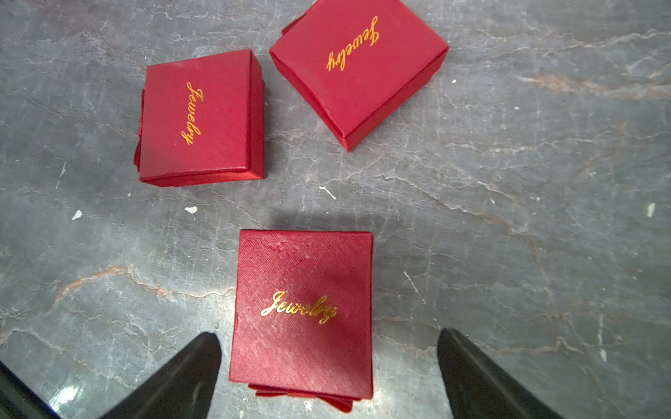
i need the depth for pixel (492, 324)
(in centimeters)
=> 15.2 centimeters
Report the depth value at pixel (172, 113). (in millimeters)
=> 169 millimeters
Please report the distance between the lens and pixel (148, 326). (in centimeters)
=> 18.9 centimeters
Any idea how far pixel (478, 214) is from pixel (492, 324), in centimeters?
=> 6.7 centimeters
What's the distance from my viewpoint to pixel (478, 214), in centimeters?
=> 16.2 centimeters
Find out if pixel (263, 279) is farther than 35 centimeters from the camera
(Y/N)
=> N
